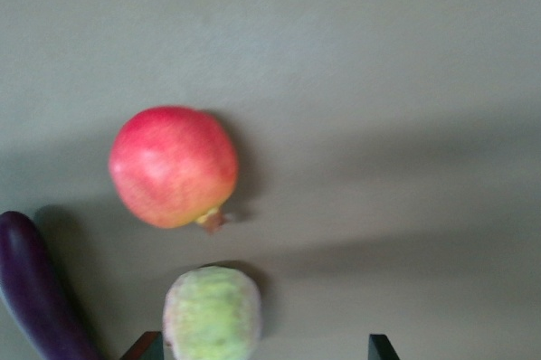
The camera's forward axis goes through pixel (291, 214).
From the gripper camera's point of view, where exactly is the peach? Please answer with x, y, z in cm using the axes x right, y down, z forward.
(-5.3, 7.1, 23.7)

